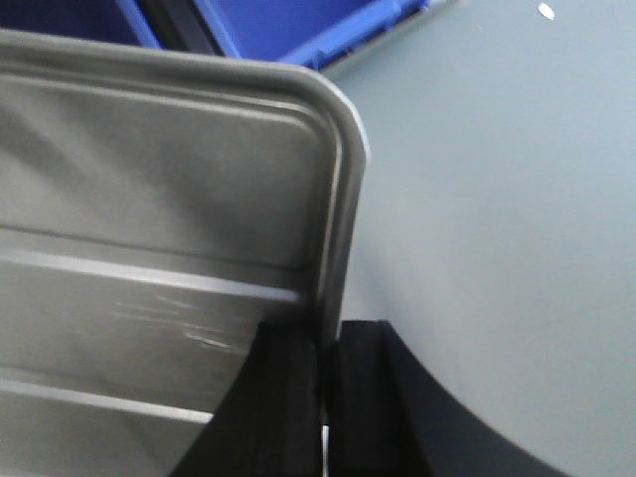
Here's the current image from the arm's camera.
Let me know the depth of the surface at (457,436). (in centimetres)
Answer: 6.8
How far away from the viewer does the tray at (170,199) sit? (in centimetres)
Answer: 11.7
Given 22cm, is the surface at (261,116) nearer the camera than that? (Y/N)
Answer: Y
